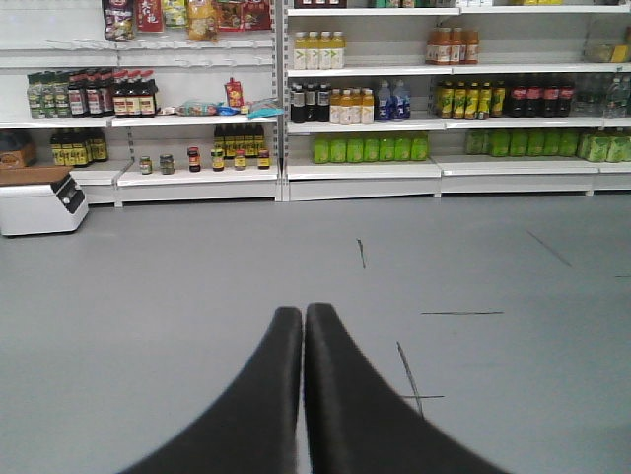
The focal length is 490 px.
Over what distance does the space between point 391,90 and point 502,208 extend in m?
0.91

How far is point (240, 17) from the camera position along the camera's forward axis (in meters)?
2.75

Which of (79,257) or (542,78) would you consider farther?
(542,78)

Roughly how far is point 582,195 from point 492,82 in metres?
0.84

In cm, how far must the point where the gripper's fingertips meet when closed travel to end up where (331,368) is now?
3.5

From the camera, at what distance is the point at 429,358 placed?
1520mm

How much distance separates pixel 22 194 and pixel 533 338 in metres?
2.27

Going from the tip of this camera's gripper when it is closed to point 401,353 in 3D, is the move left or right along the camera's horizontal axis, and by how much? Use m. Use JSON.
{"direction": "right", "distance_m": 0.313}

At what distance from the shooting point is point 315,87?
2.75 meters

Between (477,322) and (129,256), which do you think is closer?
(477,322)

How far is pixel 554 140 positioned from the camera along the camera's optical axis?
2.97 metres

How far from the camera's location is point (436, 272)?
6.651 feet

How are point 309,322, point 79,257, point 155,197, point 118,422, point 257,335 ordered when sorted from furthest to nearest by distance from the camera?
point 155,197 → point 79,257 → point 257,335 → point 118,422 → point 309,322

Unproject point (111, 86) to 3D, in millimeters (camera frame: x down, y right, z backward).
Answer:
(-715, -1046, -2681)

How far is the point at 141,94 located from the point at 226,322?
1.52 metres

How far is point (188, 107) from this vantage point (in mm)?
2716

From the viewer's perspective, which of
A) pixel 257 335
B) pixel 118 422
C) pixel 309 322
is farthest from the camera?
pixel 257 335

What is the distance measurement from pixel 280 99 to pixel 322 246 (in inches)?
44.50

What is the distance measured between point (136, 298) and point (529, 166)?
228.4 cm

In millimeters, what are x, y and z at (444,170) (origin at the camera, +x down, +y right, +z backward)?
(-269, 817, -2817)

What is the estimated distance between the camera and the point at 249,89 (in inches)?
116.81

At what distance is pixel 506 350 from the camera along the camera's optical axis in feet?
5.11

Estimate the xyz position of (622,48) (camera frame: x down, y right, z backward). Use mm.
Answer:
(-939, 1786, -2728)

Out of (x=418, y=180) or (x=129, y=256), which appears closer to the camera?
(x=129, y=256)

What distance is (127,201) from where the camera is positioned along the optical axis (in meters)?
2.77

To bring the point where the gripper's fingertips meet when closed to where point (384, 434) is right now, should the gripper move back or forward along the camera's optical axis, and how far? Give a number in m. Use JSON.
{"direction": "back", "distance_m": 0.054}

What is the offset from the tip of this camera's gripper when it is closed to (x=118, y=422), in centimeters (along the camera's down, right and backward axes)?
(51.3, -48.7, -117.9)
